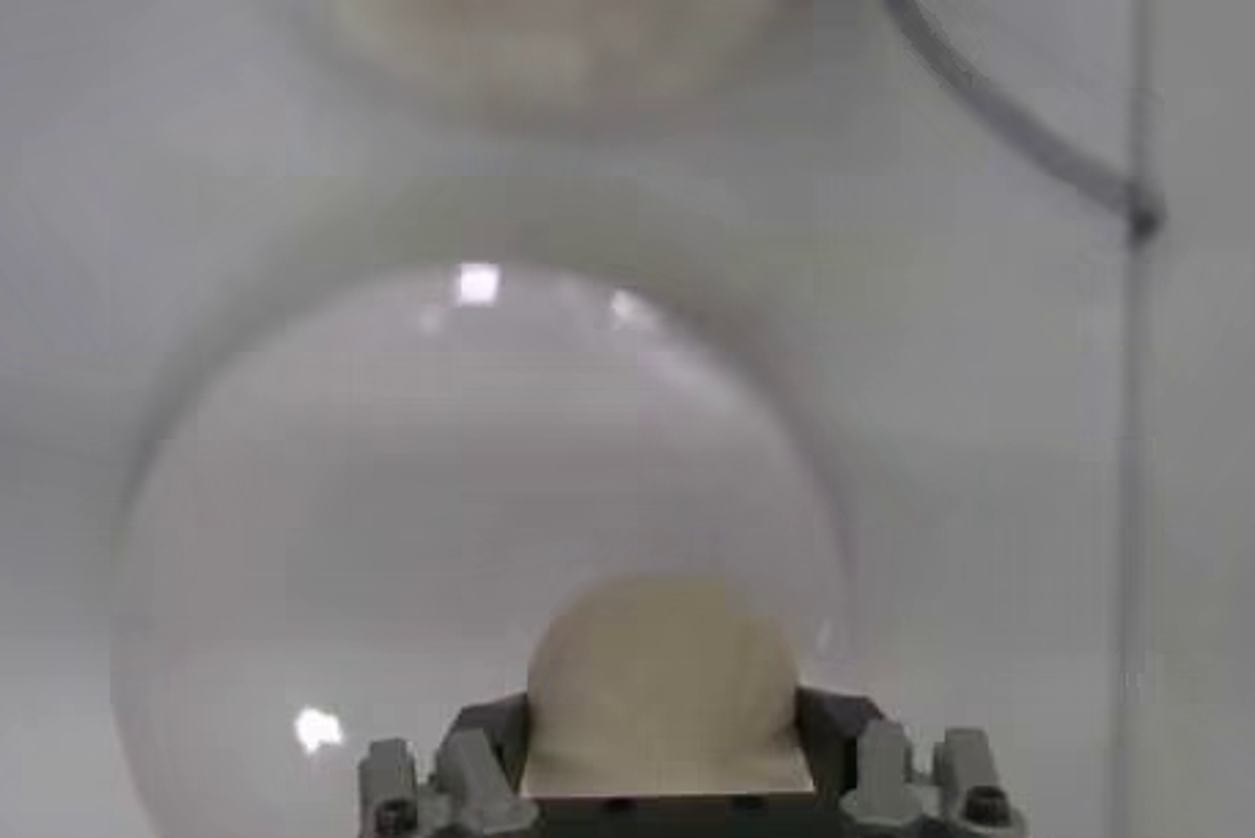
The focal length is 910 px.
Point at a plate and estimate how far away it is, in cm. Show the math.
Location: (311, 608)
Edge pixels: (133, 765), (740, 369)
Span in the image = sqrt((740 - 133)^2 + (765 - 369)^2) = 725 px
True span: about 31.5 cm
Distance from the camera = focal length * true span / span in the image = 910 * 31.5 / 725 = 39.5 cm
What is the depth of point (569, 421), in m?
0.415
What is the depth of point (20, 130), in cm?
38.9
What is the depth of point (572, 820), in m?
0.163
